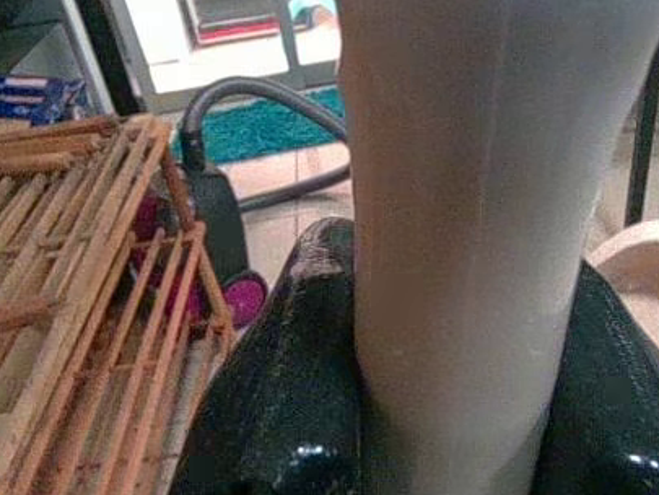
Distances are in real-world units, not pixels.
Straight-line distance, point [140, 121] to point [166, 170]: 0.078 m.
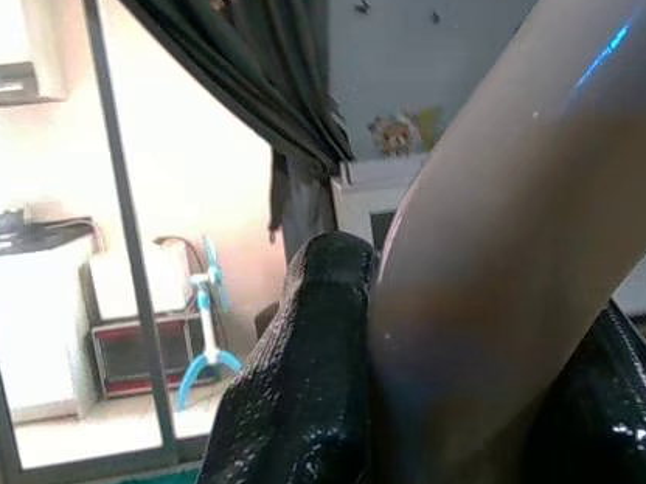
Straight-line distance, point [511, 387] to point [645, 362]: 0.013 m.
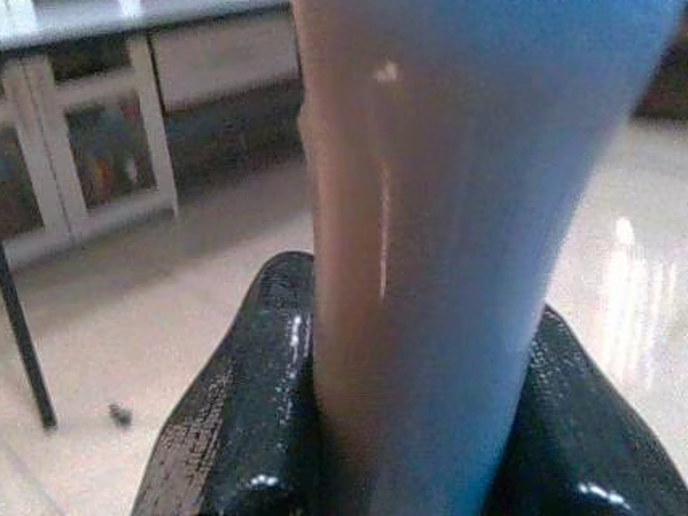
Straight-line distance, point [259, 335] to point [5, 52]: 1.033 m.
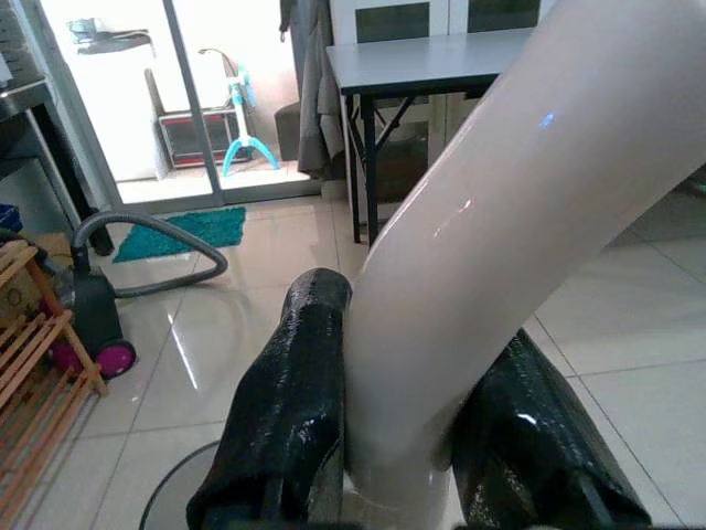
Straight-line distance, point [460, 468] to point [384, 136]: 0.989 m.
